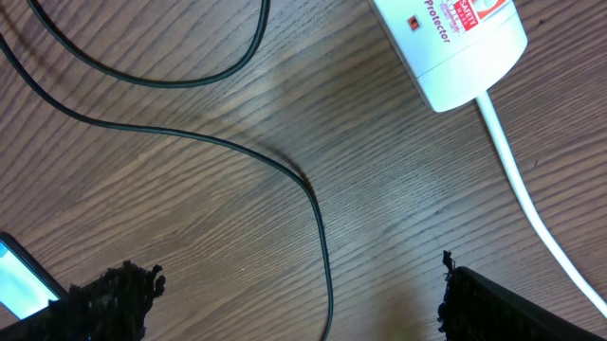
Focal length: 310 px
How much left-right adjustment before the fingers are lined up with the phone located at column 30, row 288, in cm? 28.9 centimetres to the left
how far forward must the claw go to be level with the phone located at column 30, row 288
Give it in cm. 16.9 centimetres
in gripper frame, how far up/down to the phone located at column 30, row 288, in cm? 18.0 centimetres down
